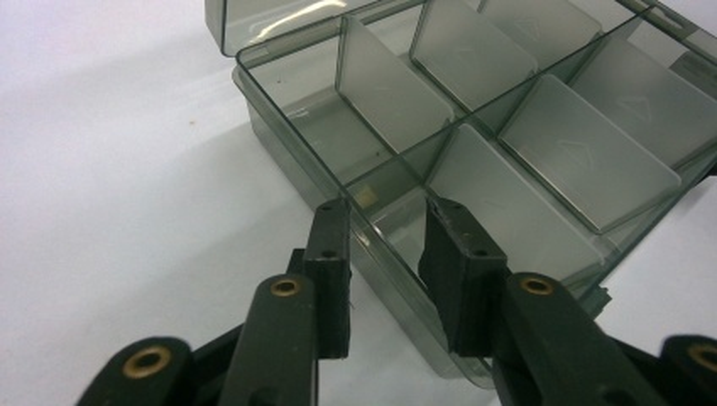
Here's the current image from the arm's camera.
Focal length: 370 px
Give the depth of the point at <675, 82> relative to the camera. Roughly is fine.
15 cm
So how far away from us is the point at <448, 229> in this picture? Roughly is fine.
8 cm
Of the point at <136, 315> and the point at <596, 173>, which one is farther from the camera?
the point at <596, 173>
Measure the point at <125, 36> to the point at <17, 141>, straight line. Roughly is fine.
7 cm
